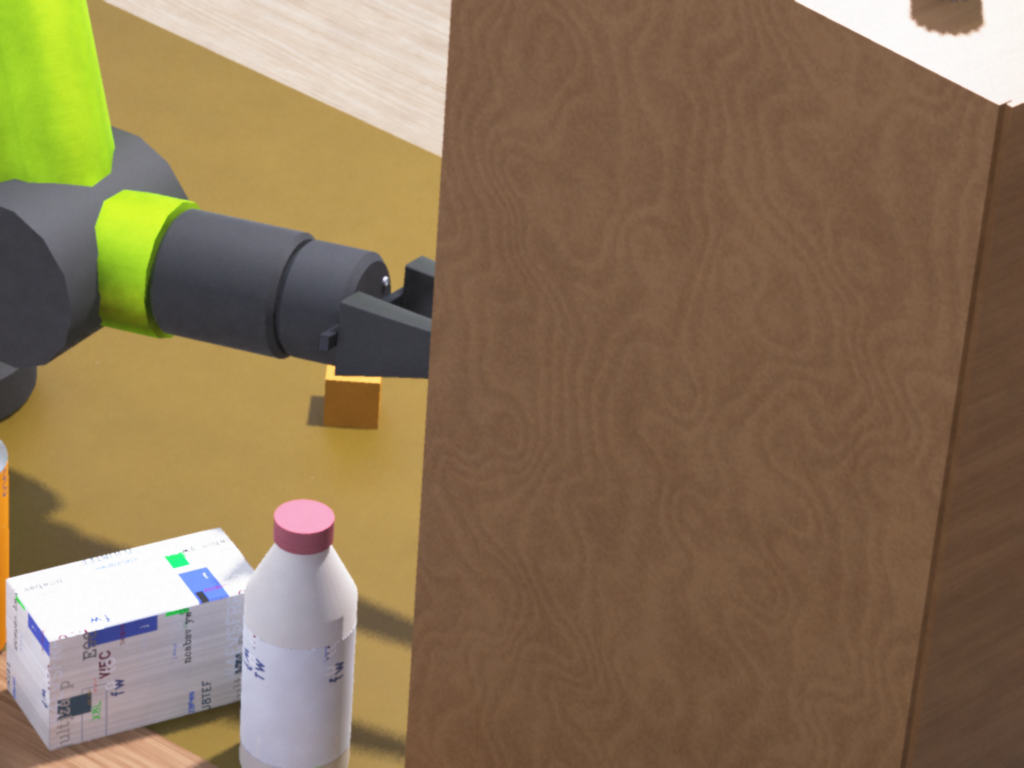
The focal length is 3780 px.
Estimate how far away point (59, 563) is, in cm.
209.6
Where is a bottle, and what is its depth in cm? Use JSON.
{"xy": [298, 647], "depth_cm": 188.9}
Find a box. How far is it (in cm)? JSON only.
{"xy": [127, 638], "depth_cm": 193.8}
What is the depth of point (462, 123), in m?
1.674
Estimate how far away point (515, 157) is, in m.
1.654
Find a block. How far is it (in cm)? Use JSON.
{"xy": [352, 400], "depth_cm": 222.2}
